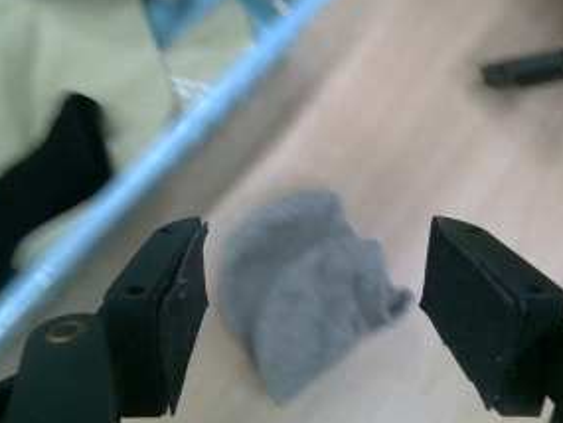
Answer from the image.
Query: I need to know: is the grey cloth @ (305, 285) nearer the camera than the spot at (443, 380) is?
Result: Yes.
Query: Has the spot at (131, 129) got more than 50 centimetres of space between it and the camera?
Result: No.
